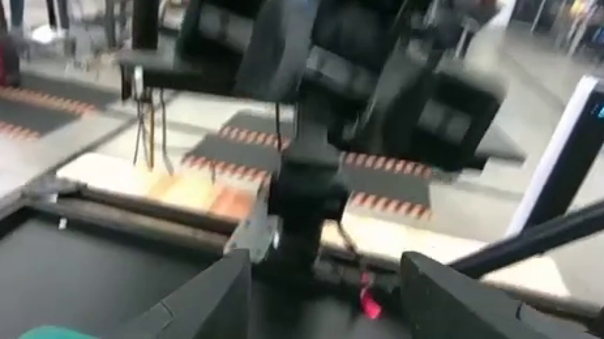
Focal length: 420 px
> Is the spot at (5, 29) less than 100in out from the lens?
no
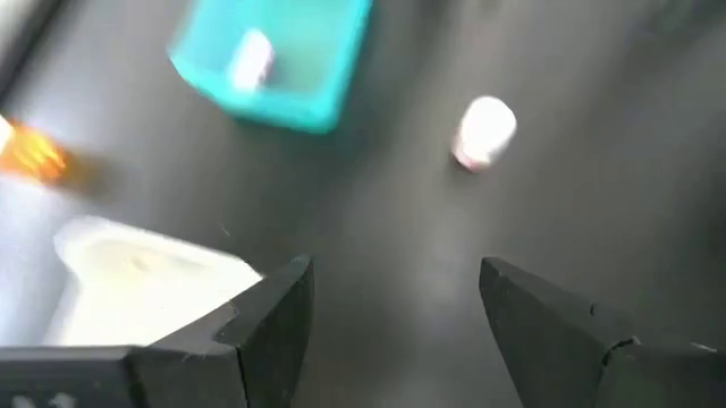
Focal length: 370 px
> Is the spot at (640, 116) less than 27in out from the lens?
yes
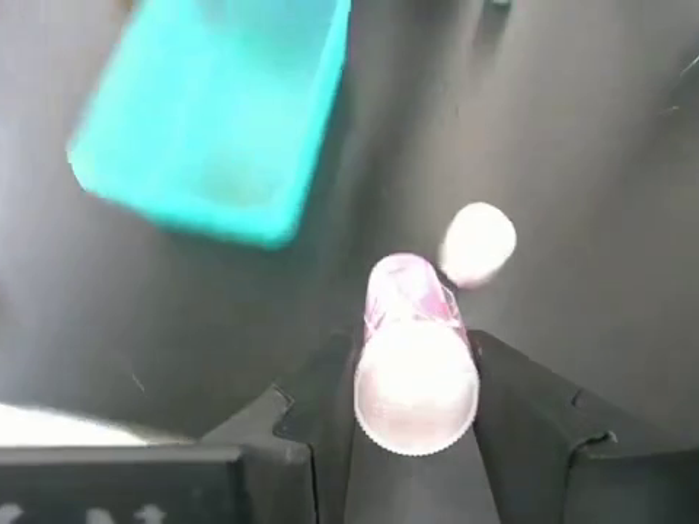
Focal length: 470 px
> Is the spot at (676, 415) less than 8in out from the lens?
no
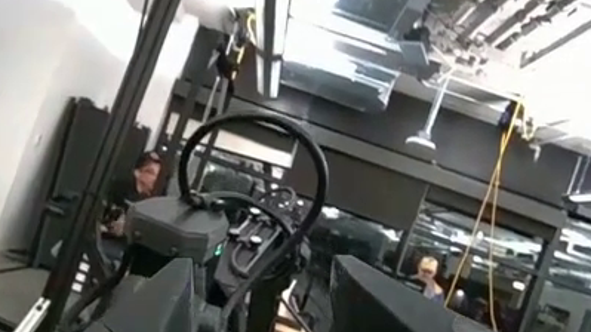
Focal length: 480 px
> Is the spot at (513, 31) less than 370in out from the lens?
yes
